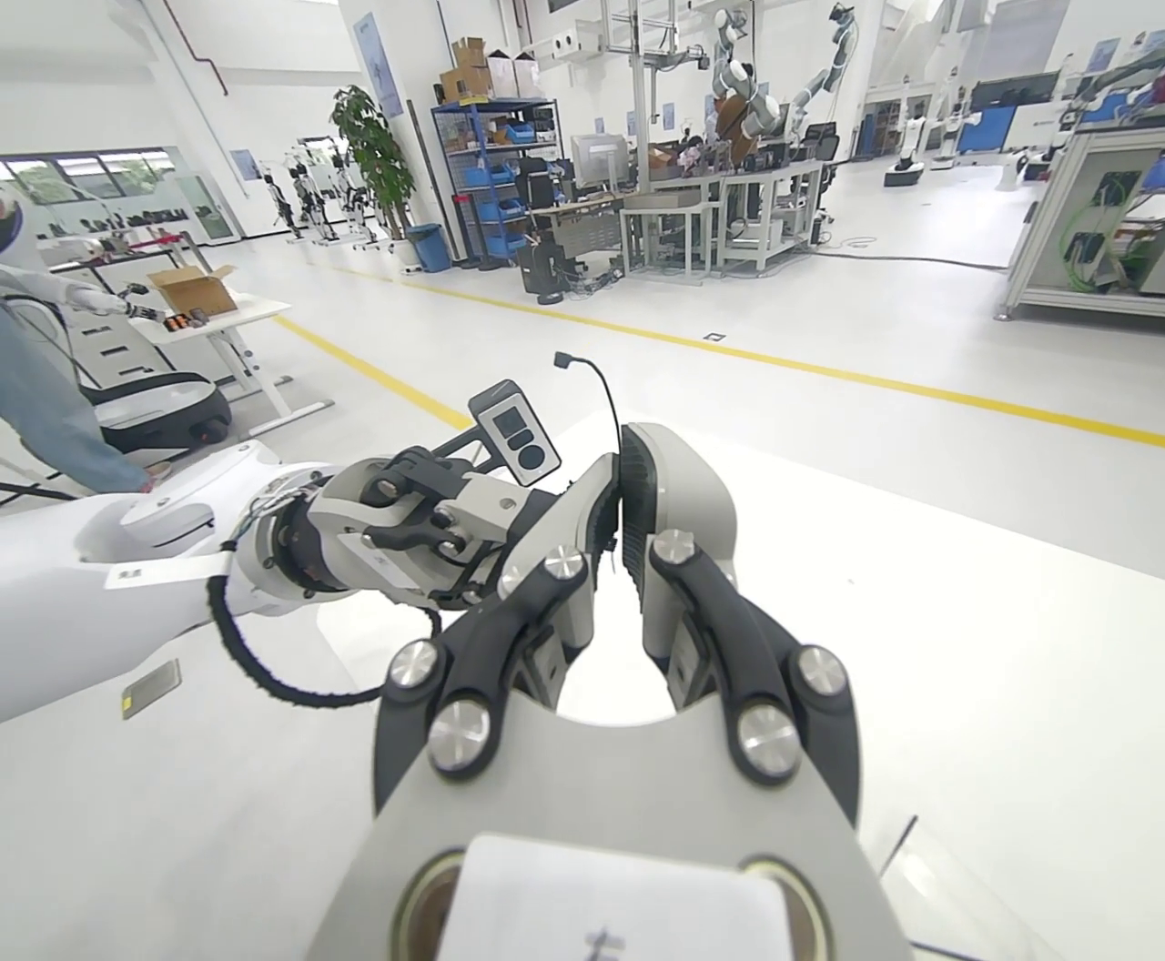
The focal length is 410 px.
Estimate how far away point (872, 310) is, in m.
2.867
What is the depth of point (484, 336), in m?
3.263
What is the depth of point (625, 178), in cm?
400.8
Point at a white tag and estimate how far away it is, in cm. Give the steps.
Pixel: (528, 899)
Endpoints: (454, 897), (783, 897)
Span in pixels = 783 − 454 = 329 px
Real span ≈ 3.5 cm
Distance from the camera = focal length × real span ÷ span in pixels = 410 × 3.5 ÷ 329 = 4.4 cm
